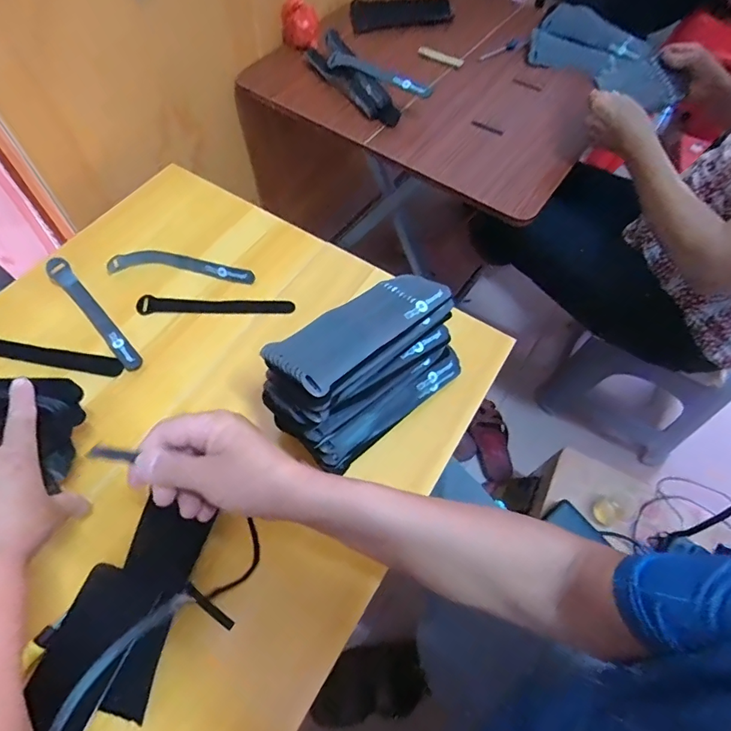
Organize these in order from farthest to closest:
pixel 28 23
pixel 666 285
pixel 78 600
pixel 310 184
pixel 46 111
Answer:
pixel 310 184, pixel 666 285, pixel 46 111, pixel 28 23, pixel 78 600

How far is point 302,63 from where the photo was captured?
32.54 inches

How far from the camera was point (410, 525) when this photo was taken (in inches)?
13.86

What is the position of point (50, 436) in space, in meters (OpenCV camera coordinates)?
(-0.289, 0.065, 0.427)

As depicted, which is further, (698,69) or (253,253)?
(698,69)

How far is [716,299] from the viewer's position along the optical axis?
64.1 cm

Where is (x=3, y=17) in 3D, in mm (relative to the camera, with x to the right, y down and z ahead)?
(-392, -377, 504)

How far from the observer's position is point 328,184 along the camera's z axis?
0.960 m

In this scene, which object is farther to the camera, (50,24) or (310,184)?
(310,184)

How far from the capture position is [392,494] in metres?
0.361

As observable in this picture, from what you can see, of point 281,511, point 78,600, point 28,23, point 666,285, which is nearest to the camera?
point 281,511

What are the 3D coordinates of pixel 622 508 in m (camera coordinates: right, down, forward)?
(0.406, 0.226, 0.735)

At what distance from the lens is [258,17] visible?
2.601ft

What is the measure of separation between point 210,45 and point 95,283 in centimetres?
45.3

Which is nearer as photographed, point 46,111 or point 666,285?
point 46,111

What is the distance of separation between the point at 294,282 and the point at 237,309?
0.123 meters

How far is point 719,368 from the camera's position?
719 mm

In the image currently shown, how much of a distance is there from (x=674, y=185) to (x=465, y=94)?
0.400m

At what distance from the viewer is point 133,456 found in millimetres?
340

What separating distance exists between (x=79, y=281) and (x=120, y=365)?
146 millimetres

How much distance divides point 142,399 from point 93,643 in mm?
243

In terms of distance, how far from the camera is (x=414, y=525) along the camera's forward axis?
35.2 centimetres

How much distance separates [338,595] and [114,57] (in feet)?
2.566
